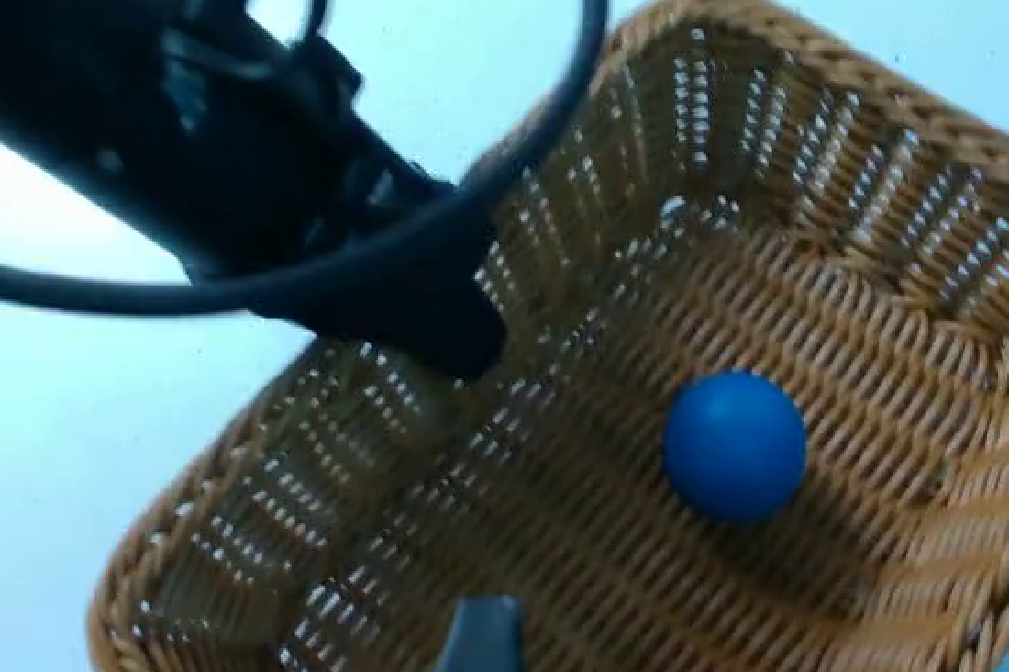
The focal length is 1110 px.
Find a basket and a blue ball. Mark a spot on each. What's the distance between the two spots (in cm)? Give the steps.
Basket: pixel (764, 206), depth ~ 40.1 cm
Blue ball: pixel (734, 432), depth ~ 33.3 cm
Difference in the image plane ~ 8.2 cm
Depth difference = 40.1 - 33.3 = 6.8 cm
Total distance = sqrt(difference in the image plane**2 + depth difference**2) = sqrt(8.2**2 + 6.8**2) = 10.7 cm
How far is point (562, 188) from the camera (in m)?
0.358
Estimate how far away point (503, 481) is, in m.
0.372
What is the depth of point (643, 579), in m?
0.360
